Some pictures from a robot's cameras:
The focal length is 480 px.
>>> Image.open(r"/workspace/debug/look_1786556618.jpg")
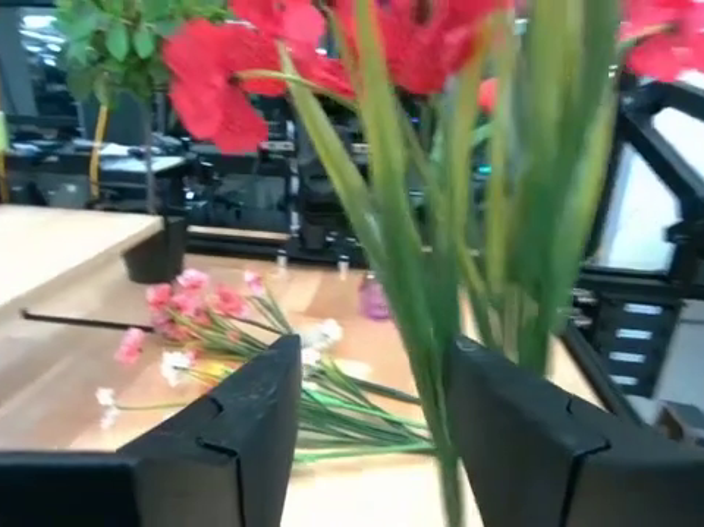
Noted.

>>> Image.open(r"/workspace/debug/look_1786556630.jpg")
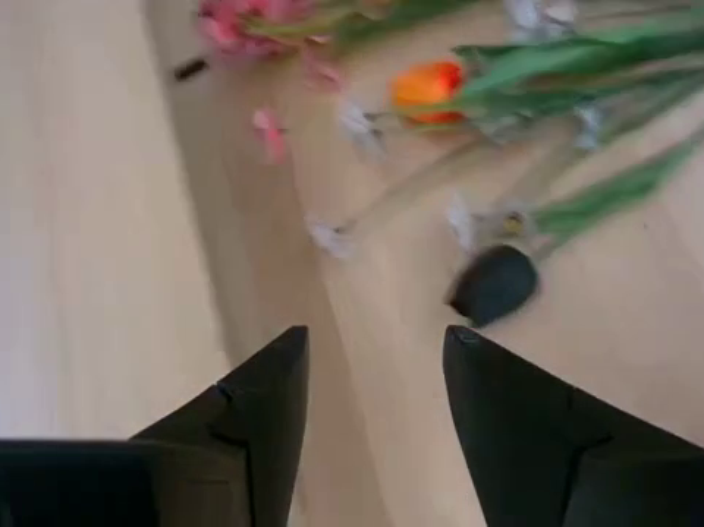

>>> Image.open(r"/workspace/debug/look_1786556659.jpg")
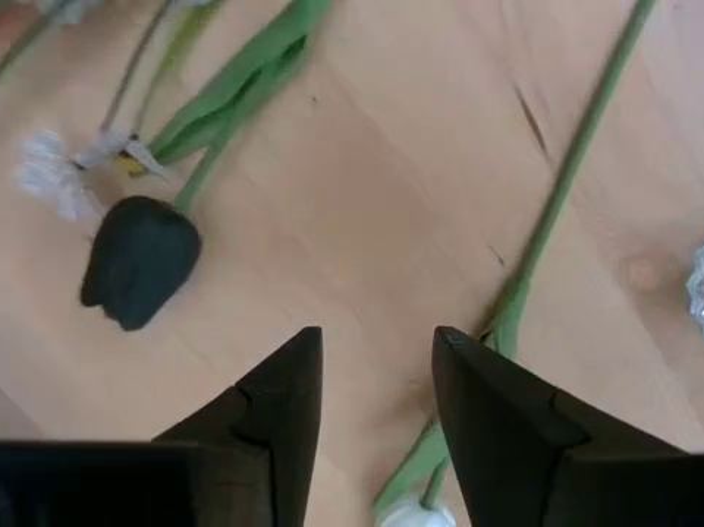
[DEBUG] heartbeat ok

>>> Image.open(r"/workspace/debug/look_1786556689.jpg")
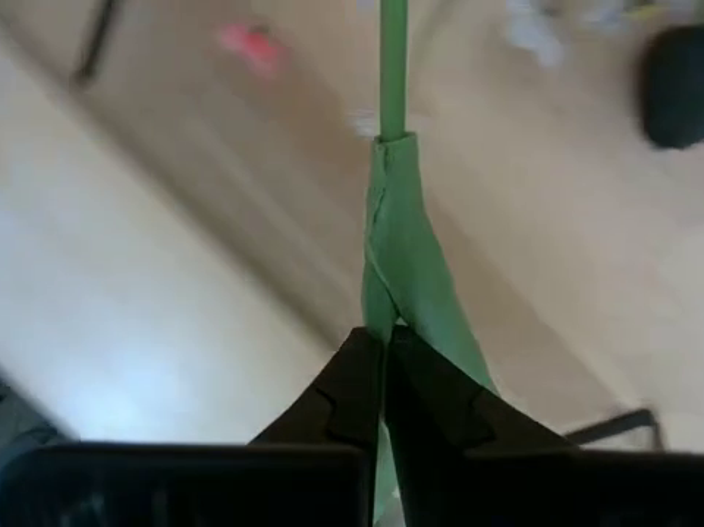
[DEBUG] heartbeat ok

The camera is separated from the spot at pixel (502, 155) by 0.242 m.
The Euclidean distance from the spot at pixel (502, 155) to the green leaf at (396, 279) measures 0.175 m.
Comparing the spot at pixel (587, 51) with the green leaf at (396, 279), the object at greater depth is the spot at pixel (587, 51).
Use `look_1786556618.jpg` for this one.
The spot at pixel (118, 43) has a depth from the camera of 0.513 m.
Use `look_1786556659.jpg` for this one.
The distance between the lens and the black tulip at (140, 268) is 0.147 m.
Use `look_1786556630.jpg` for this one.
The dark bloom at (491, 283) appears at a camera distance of 0.240 m.
